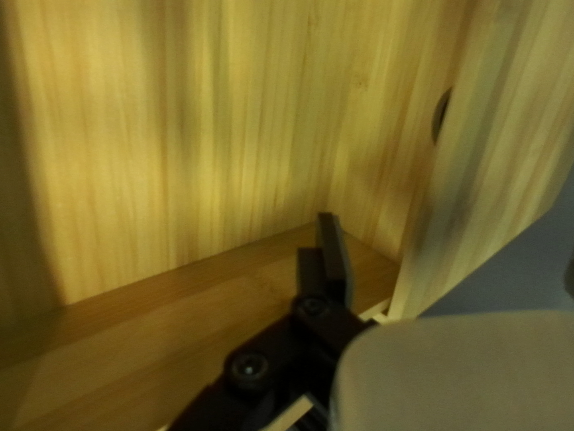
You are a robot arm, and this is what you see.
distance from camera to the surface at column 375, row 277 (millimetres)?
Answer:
About 187 millimetres.
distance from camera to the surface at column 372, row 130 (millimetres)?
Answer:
About 194 millimetres.
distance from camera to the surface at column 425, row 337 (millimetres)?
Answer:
About 78 millimetres.
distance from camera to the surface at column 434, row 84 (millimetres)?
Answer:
About 172 millimetres.
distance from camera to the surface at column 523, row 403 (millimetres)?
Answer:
About 65 millimetres.
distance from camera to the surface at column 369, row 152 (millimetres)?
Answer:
About 197 millimetres.
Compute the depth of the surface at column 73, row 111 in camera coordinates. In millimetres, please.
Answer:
About 124 millimetres.
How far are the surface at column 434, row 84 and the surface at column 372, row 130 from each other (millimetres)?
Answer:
About 33 millimetres.
